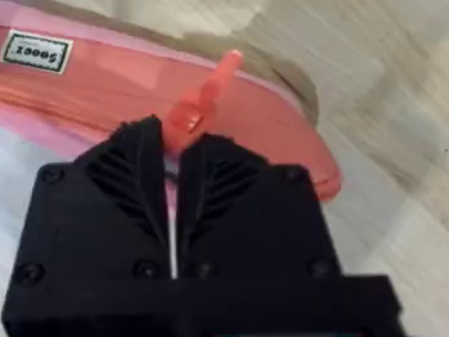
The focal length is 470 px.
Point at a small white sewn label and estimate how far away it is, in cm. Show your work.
Pixel: (35, 50)
Endpoints: (5, 45), (68, 57)
Apparent size = √((68 − 5)² + (57 − 45)²) = 64 px
Real size ≈ 3.7 cm
Depth = focal length × real size ÷ apparent size = 470 × 3.7 ÷ 64 = 27.2 cm
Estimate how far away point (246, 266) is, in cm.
12.8
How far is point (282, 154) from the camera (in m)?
0.219
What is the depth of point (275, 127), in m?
0.223
